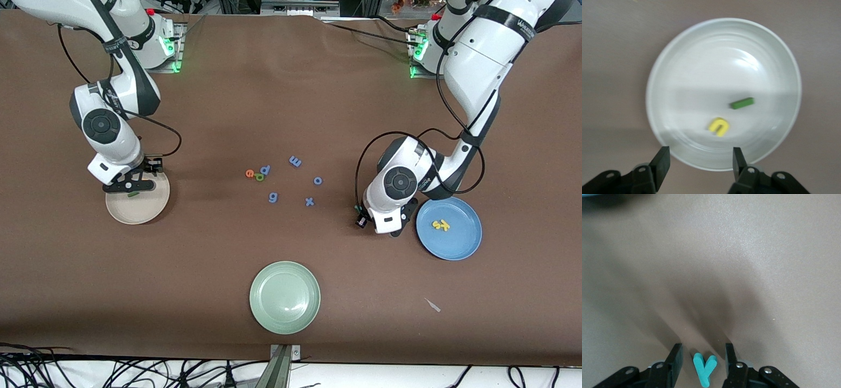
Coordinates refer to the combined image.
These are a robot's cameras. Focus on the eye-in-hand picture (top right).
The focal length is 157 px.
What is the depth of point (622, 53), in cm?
18.8
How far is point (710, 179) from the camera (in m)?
0.248
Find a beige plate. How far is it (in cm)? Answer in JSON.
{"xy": [683, 65], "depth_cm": 19.3}
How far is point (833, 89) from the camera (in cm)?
24.7
